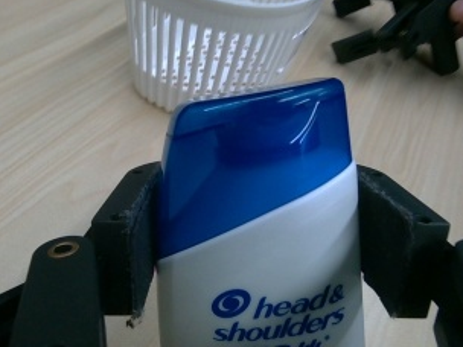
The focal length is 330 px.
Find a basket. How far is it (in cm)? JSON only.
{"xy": [218, 31], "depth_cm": 18.6}
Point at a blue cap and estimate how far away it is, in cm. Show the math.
Position in the image: (258, 143)
Endpoints: (236, 96), (258, 215)
Size in the image = √((258 - 236)² + (215 - 96)²) = 121 px
Physical size ≈ 2.8 cm
Depth = focal length × physical size / size in the image = 330 × 2.8 / 121 = 7.6 cm
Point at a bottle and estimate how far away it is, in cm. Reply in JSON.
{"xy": [258, 265], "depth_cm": 7.7}
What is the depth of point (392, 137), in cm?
29.2
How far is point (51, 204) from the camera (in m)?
0.193
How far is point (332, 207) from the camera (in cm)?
8.0
